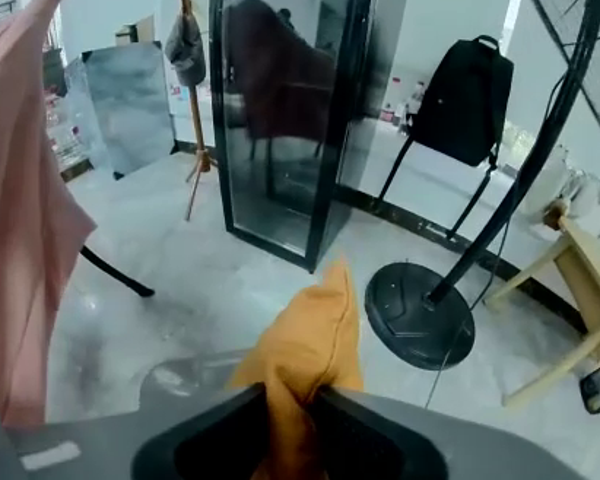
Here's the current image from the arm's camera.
Next: the spot at pixel column 408, row 184 or the spot at pixel column 339, row 156, which is closer to the camera?
=> spot at pixel column 339, row 156
Depth to the spot at pixel column 219, row 139, please. Report lengths in cm. Leave out the unit.
=> 61
What is the depth value of the spot at pixel column 240, row 302? Report lengths in cm. Leave out the unit.
=> 62
What's the distance between the spot at pixel column 260, row 254 and the spot at pixel column 408, row 184? Report lengths in cm. Leave out the unit.
=> 68
How far from the camera would you say the spot at pixel column 260, row 254 is? Report lengths in cm. Leave out the unit.
=> 78
Based on this photo, what's the distance between the spot at pixel column 219, row 139 and the spot at pixel column 327, row 156? Report lengths in cm. Leave out the unit.
=> 33
Which sits closer to the camera, the spot at pixel column 327, row 156 or the spot at pixel column 289, row 349, in this frame?
=> spot at pixel column 289, row 349
